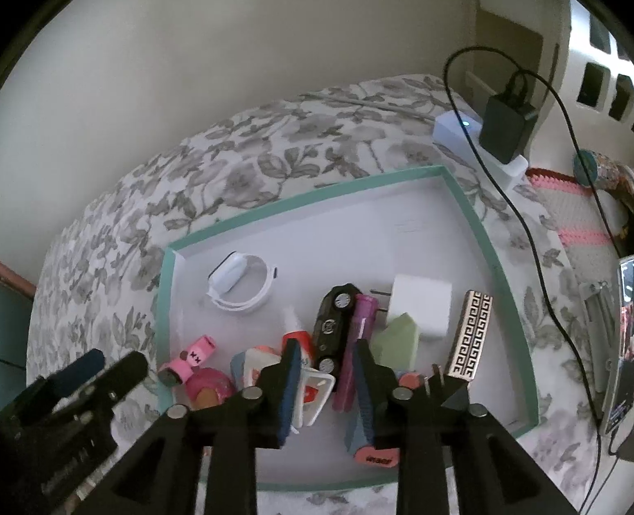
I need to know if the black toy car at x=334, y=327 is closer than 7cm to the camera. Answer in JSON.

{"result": false}

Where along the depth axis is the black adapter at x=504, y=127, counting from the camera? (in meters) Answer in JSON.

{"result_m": 0.161}

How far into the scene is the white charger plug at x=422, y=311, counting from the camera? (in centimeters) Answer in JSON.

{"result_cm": 15.2}

